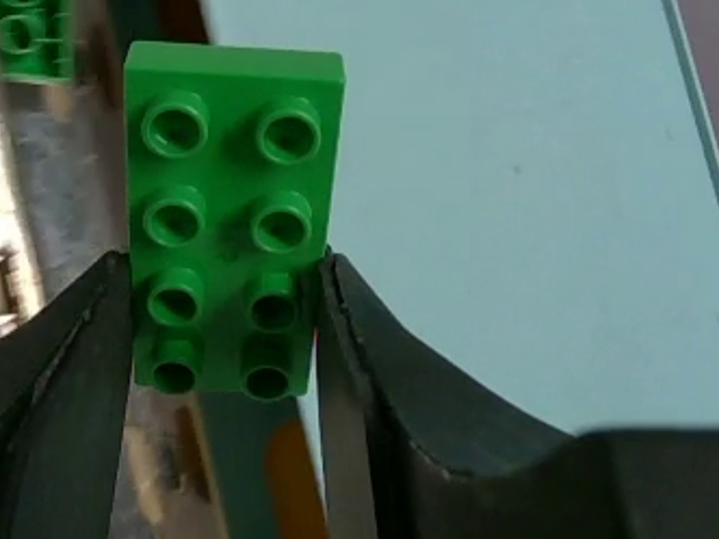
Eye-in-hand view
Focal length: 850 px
Sorting detections by x ascending, would the small dark green lego @ x=230, y=124 come before or after an object sitting exactly at the image centre?
before
Starting from the middle of the photo, should the arm slide right or left to touch the small dark green lego @ x=230, y=124?
left
